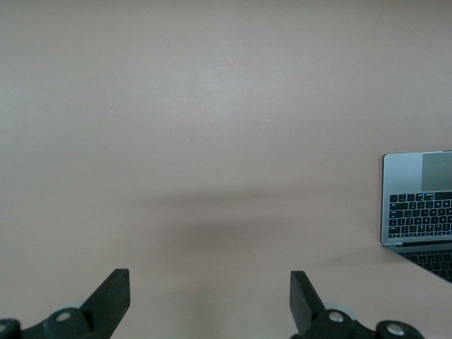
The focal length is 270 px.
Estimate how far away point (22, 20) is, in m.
0.546
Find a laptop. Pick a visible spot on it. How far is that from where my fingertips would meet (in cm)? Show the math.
Where the fingertips would meet: at (211, 276), depth ≈ 16.4 cm
Laptop: at (417, 187), depth ≈ 60.1 cm
Forward = object depth - fingertip depth = 60.1 - 16.4 = 43.7 cm
Right of the fingertips ≈ 42.9 cm
Down from the fingertips ≈ -2.9 cm
Straight-line distance = √(forward² + right² + down²) = √(43.7² + 42.9² + (-2.9)²) = 61.3 cm
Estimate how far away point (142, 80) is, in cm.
56.6
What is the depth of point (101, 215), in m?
0.609
